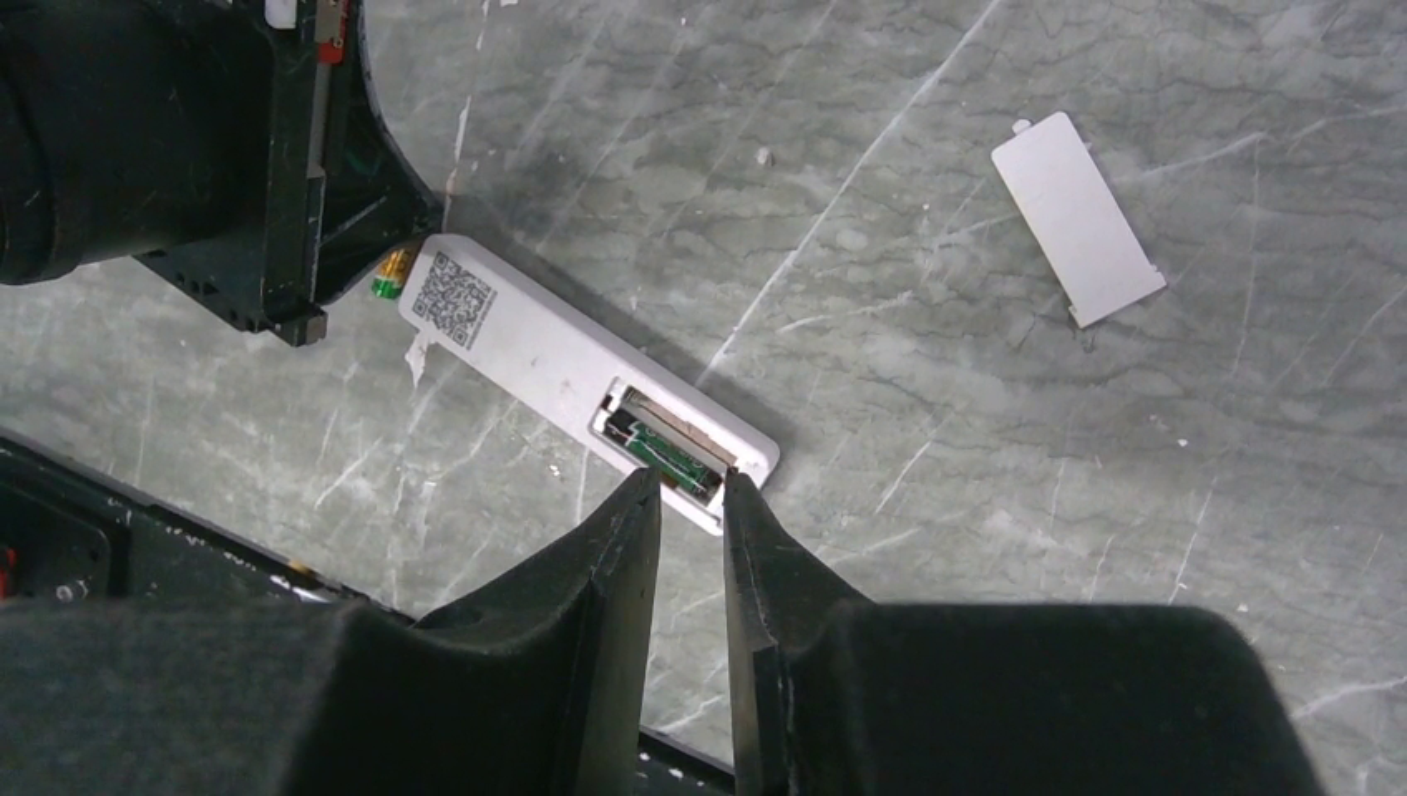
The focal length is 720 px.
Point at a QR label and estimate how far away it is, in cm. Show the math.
Pixel: (457, 297)
Endpoints: (436, 327), (471, 273)
Size in the image = √((471 − 436)² + (327 − 273)²) = 64 px
True size ≈ 2.4 cm
Depth = focal length × true size ÷ size in the image = 720 × 2.4 ÷ 64 = 27.0 cm
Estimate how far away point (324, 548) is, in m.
0.322
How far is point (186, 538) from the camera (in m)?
0.343
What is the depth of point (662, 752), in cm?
29.1
